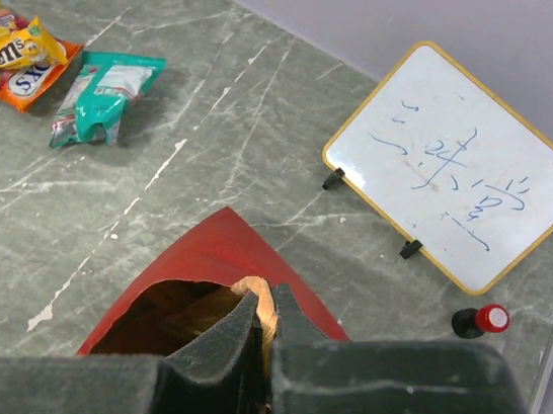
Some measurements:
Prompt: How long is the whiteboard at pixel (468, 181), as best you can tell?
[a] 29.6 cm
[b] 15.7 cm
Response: a

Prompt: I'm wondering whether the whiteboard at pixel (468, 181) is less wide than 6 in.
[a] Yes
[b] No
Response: b

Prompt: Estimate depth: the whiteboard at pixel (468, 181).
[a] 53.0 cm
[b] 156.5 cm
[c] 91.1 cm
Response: a

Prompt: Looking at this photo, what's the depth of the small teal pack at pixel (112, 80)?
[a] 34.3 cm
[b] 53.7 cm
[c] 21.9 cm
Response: b

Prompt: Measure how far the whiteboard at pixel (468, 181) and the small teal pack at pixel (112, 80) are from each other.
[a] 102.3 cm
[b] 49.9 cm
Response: b

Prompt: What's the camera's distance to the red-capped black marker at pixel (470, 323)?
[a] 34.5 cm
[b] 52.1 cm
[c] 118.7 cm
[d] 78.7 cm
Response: b

